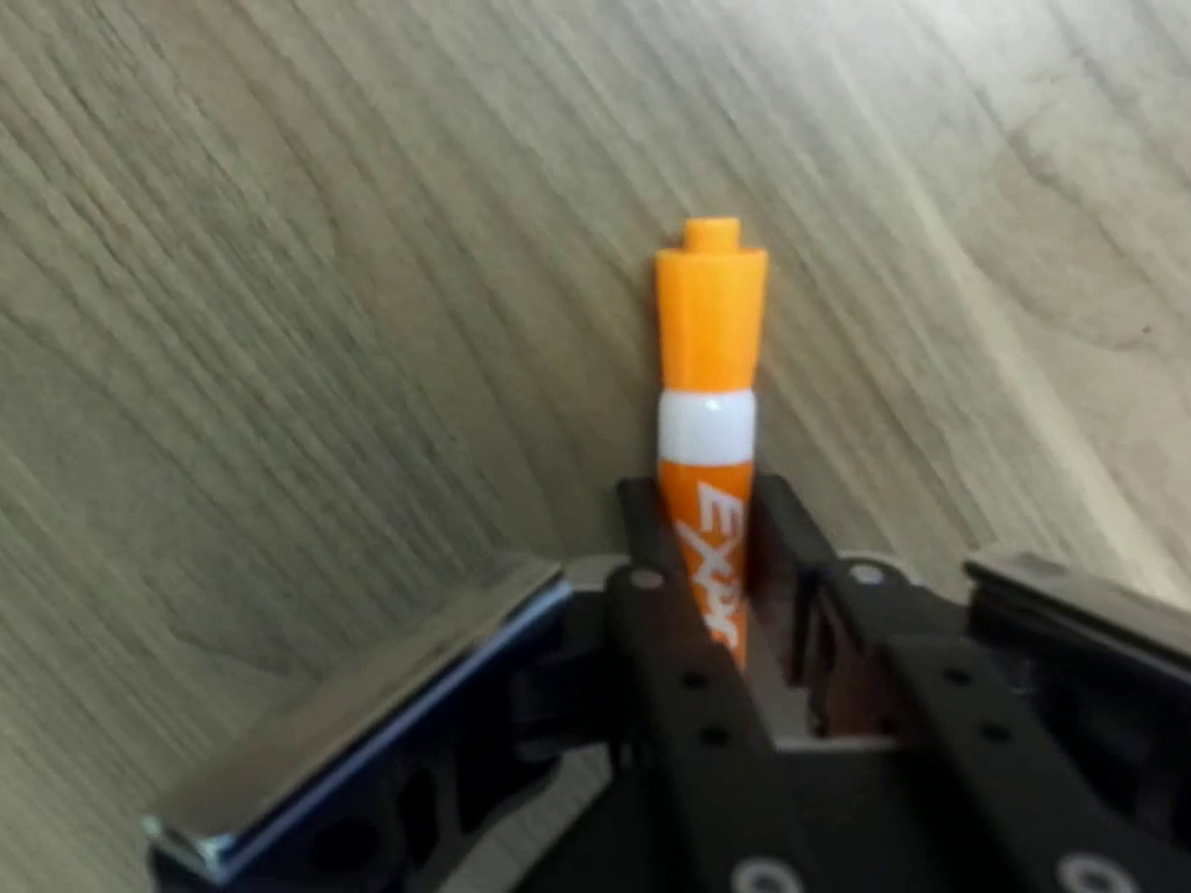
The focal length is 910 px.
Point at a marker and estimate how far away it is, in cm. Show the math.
Pixel: (710, 271)
Edges: (659, 442), (754, 442)
Apparent span = 754 - 659 = 95 px
Actual span ~ 1.7 cm
Distance = focal length * actual span / apparent span = 910 * 1.7 / 95 = 16.3 cm
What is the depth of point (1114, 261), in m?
0.154
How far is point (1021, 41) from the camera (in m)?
0.147
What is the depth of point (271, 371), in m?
0.180
